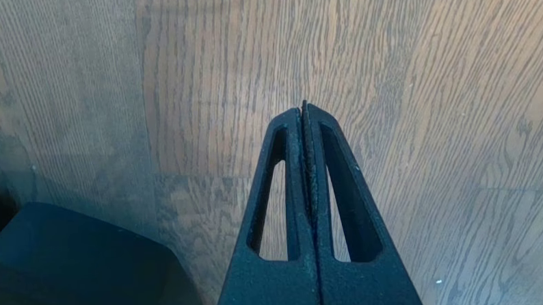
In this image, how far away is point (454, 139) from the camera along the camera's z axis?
0.477 m

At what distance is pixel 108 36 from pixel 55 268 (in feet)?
0.699

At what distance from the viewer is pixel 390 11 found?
38.6 cm

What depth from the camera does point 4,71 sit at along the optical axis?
0.410 meters

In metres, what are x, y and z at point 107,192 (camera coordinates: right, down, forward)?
(-0.194, 0.046, 0.511)

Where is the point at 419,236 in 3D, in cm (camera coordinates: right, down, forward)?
(19.1, 10.9, 57.4)

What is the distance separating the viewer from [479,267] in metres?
0.617

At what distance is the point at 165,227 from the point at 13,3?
30.1 cm

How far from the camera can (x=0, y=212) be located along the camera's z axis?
500 mm

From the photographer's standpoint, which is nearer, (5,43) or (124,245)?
(5,43)

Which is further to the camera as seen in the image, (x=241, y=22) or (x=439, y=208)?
(x=439, y=208)

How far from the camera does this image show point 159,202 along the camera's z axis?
0.522 metres

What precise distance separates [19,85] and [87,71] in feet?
0.236

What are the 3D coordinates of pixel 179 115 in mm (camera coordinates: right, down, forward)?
(-96, -39, 446)

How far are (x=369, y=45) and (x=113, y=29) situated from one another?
235 mm

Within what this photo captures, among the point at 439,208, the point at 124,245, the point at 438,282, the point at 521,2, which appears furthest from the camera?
the point at 438,282

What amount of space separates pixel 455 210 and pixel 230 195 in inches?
10.95

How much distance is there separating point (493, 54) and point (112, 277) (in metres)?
0.421

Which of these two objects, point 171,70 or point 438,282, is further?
point 438,282

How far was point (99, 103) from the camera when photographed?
435 mm

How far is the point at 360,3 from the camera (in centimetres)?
37.9

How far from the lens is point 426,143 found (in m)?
0.480

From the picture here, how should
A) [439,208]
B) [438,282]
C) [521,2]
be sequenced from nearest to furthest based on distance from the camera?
[521,2] < [439,208] < [438,282]
